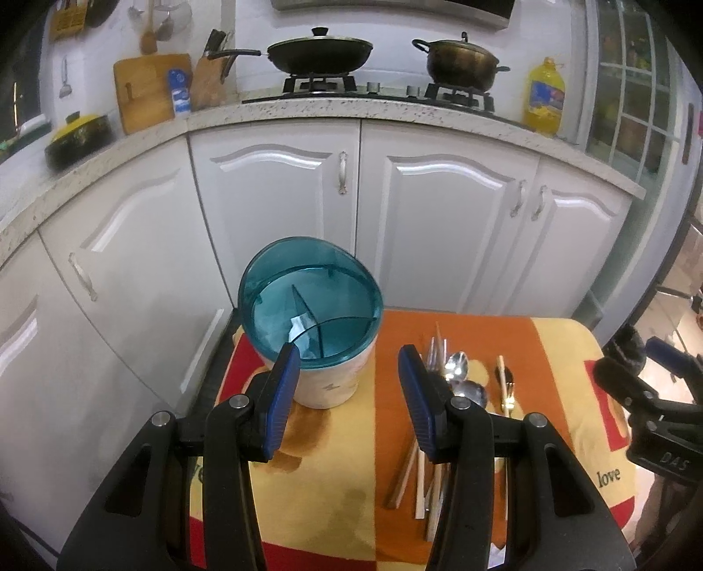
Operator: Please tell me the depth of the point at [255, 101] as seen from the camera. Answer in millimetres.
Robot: 545 mm.
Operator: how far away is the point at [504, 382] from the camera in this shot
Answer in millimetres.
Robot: 275 mm.
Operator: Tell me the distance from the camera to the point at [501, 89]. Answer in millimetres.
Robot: 761 mm.
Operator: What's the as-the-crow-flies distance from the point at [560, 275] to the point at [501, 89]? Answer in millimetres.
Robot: 791 mm.
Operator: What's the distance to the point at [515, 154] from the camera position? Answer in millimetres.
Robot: 491 mm.
